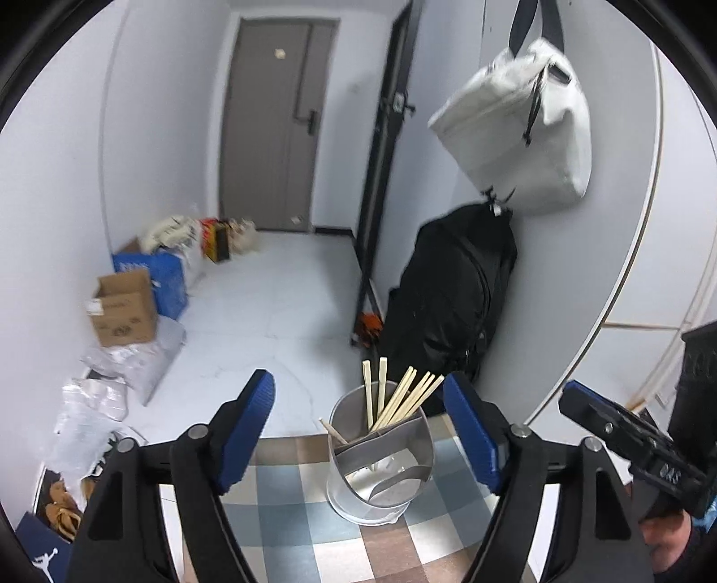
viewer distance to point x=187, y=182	1.540 m.
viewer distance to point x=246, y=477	0.305 m.
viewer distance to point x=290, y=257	1.908 m.
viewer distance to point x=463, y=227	0.437 m.
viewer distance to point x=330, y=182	2.164 m.
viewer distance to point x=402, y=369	0.543 m.
